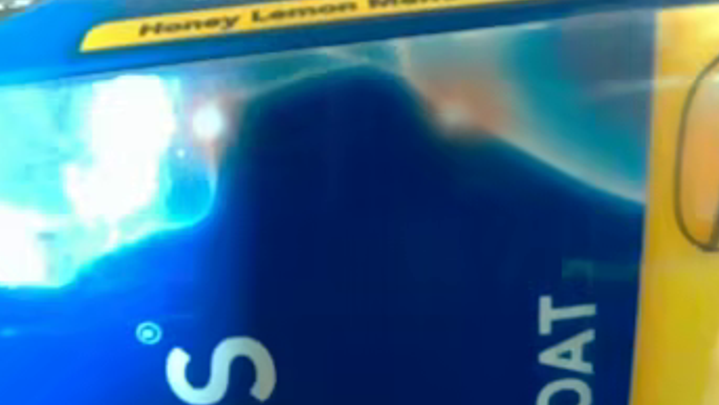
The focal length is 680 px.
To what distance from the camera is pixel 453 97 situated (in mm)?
54

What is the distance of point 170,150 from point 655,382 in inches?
1.85

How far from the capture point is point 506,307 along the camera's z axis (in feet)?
0.194

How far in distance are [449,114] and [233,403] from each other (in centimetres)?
3.1

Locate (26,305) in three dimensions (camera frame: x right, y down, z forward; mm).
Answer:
(-28, 9, 55)

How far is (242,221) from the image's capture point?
0.182ft

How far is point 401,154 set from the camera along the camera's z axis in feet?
0.182

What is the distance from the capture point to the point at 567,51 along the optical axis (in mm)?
54

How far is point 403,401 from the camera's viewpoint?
6.1 centimetres

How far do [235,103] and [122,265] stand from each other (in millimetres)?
17

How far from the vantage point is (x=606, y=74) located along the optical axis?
54mm

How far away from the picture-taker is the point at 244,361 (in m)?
0.058

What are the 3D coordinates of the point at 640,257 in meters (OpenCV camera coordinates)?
(0.023, 0.004, 0.058)

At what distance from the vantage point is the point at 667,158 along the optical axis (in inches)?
2.19

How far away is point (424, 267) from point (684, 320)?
0.90 inches

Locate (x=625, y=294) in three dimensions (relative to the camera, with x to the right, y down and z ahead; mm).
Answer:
(22, 8, 59)

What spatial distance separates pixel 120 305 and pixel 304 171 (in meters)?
0.019

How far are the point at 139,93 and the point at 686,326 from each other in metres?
0.050
